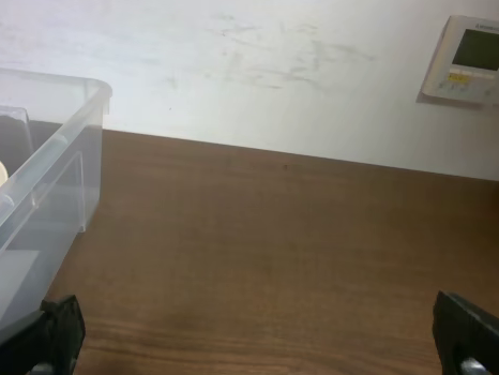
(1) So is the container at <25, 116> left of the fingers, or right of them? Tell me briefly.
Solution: For the container at <25, 116>, it's left.
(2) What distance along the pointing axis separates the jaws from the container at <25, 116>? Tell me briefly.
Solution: 297 mm forward.
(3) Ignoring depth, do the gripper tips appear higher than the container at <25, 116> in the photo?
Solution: No.
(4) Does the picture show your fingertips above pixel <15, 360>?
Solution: Yes.
